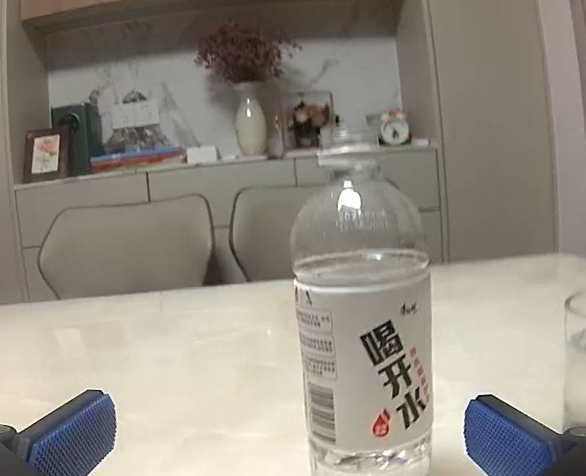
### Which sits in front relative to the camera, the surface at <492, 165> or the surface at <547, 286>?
The surface at <547, 286> is closer.

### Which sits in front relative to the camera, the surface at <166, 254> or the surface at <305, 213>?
The surface at <305, 213> is closer.

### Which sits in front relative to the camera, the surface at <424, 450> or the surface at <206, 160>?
The surface at <424, 450> is closer.

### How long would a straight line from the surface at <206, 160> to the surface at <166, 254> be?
It comes to 1.6 feet.

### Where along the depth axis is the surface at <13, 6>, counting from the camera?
4.8 feet from the camera.

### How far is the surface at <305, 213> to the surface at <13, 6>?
I get 5.5 feet.

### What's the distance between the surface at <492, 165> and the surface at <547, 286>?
It comes to 3.3 feet.

